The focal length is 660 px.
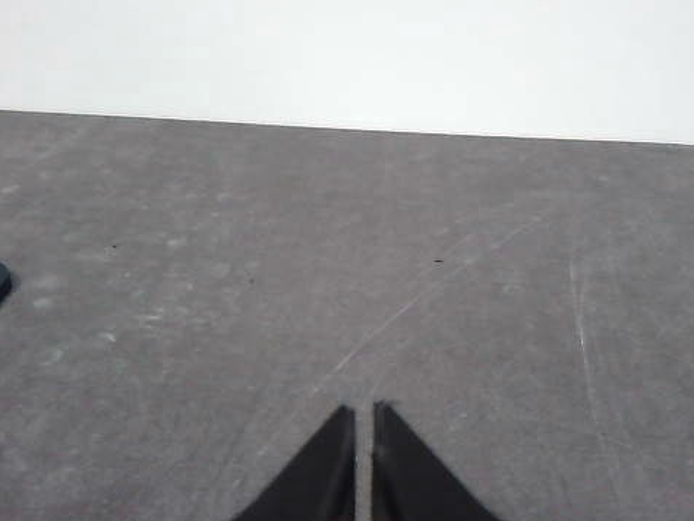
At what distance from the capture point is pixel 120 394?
0.33 meters

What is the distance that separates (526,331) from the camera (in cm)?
39.4

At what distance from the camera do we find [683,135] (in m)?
0.72

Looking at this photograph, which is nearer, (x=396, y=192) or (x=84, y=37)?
(x=396, y=192)

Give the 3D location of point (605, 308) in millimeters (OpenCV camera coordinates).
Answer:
(166, 31, 422)

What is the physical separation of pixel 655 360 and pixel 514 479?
0.447 feet

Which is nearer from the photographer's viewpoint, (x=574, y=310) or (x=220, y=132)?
(x=574, y=310)

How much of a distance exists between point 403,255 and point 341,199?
0.338 feet

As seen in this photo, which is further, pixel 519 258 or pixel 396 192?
pixel 396 192

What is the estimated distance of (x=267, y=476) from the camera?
11.34 inches

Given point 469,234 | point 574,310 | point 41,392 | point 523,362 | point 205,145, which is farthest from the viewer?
point 205,145

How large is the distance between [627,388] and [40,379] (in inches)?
11.96

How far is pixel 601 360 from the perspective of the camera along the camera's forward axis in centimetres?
37.1

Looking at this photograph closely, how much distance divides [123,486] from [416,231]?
0.961ft

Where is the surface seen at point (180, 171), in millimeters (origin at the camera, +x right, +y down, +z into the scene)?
(-146, -78, 588)

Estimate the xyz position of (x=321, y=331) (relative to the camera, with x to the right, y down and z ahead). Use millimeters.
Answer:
(-15, 41, 384)

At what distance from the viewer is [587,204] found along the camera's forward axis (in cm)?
57.2

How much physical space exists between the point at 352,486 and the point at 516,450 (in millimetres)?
225

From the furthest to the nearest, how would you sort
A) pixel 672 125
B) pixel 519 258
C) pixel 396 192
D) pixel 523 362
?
pixel 672 125, pixel 396 192, pixel 519 258, pixel 523 362

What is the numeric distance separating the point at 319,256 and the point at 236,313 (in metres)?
0.09

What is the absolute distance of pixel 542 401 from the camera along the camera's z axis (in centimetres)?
33.8

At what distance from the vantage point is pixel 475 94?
2.303ft

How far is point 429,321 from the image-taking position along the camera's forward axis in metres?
0.40
